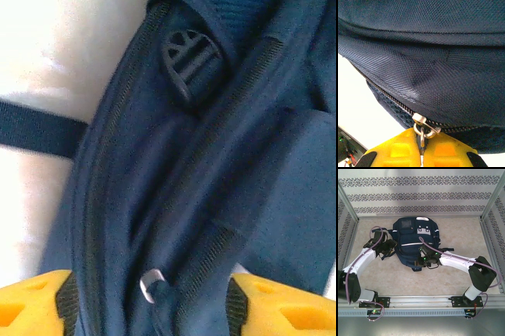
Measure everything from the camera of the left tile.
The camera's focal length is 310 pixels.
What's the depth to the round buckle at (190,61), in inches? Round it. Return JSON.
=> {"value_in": 6}
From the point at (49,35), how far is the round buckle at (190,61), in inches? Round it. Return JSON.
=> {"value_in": 3}
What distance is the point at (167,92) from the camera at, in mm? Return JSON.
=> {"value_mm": 164}
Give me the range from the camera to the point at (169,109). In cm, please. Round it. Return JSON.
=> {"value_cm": 17}
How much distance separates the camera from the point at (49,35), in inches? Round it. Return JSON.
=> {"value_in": 7}
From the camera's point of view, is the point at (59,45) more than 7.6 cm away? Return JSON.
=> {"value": true}
